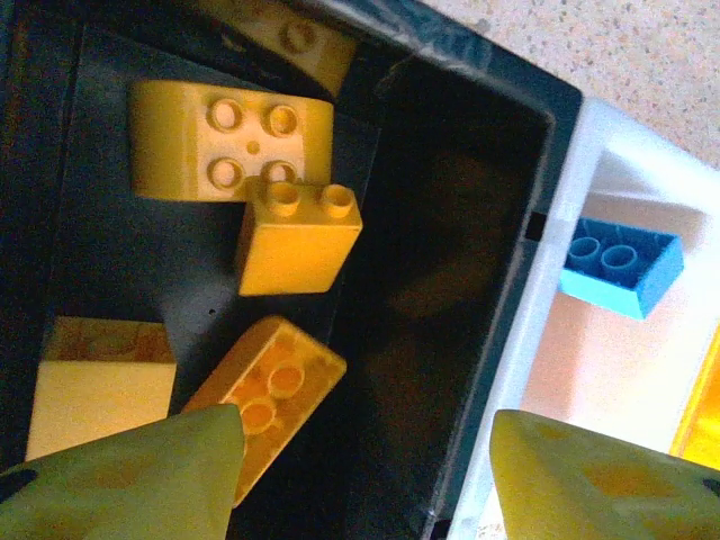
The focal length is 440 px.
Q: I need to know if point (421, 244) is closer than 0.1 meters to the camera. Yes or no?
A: no
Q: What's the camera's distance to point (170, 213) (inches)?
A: Its depth is about 5.5 inches.
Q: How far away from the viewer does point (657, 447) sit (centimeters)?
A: Depth: 18.4 centimeters.
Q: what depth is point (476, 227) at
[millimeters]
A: Looks like 121 millimeters.
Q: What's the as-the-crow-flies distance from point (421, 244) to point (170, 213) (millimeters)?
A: roughly 80 millimeters
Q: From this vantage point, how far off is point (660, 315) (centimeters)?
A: About 18.7 centimeters from the camera.
